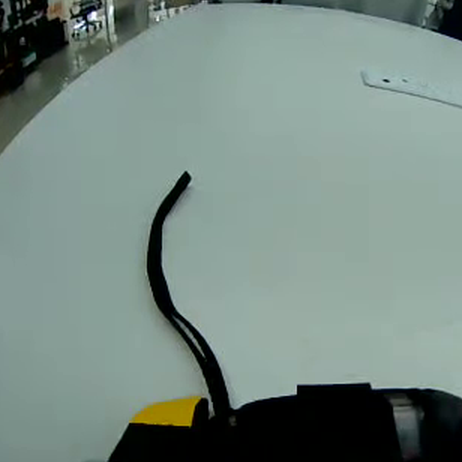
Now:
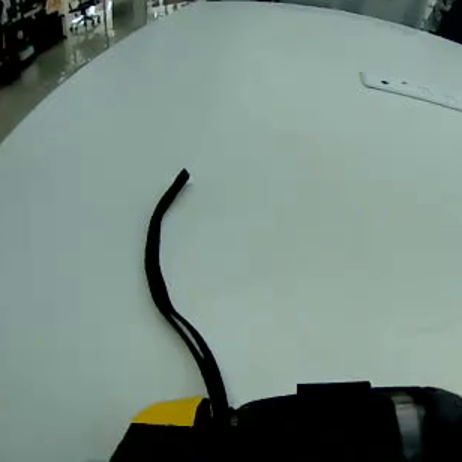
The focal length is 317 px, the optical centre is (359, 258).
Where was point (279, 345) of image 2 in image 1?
[281, 346]
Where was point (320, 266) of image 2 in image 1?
[322, 266]
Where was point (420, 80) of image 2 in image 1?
[422, 78]
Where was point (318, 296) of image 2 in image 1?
[321, 296]
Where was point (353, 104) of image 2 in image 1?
[355, 103]
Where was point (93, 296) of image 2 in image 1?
[96, 299]
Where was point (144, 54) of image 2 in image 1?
[145, 58]
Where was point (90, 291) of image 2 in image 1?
[93, 295]
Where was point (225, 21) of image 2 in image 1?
[226, 24]
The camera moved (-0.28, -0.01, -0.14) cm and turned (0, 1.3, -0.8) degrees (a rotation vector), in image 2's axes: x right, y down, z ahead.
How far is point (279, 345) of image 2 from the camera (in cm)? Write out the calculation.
Match in image 1: (281, 346)
Lens distortion: too large to triangulate
Estimated depth ≈ 15.1 cm
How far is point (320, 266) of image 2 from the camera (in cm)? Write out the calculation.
Match in image 1: (322, 266)
Lens distortion: small
Without the rotation = (322, 266) rotated by (0, -1.3, 0.8) degrees = (315, 265)
Shift in x = 315 - 320 = -5 px, too small to triangulate
Estimated depth ≈ 18.5 cm
